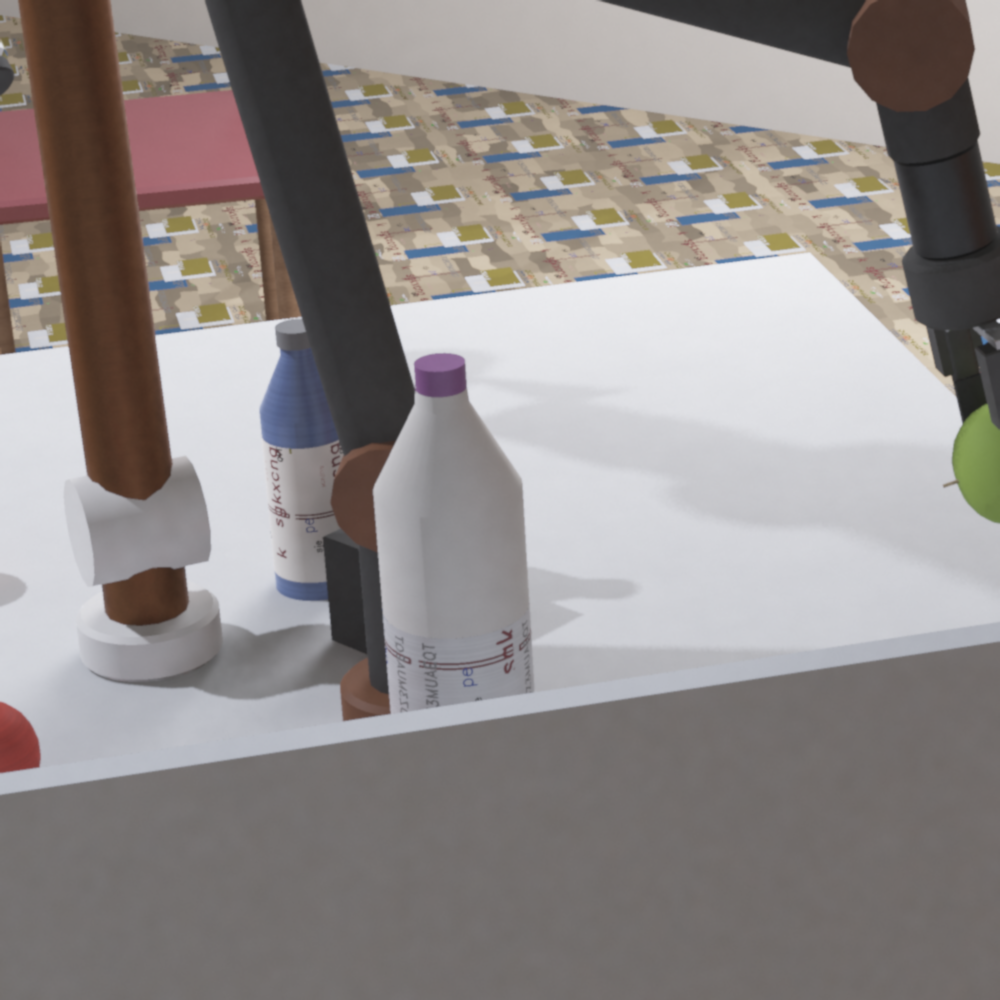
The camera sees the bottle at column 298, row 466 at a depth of 2.03 m.
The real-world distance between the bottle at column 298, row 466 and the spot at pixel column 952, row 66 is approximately 0.61 m.
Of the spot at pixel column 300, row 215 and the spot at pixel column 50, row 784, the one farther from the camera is the spot at pixel column 300, row 215.
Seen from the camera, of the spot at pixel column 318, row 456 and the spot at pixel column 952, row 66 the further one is the spot at pixel column 318, row 456.
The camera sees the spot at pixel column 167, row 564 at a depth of 1.96 m.
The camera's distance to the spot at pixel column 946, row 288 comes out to 1.69 m.
